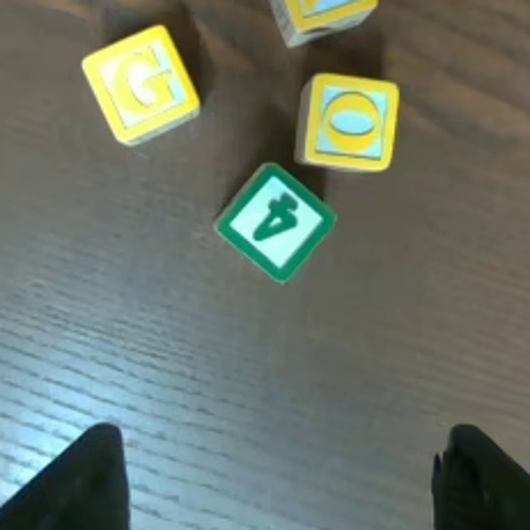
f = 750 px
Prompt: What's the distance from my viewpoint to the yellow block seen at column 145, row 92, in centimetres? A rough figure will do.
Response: Roughly 24 centimetres.

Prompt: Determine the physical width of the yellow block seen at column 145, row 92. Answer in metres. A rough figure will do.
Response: I'd put it at 0.03 metres.

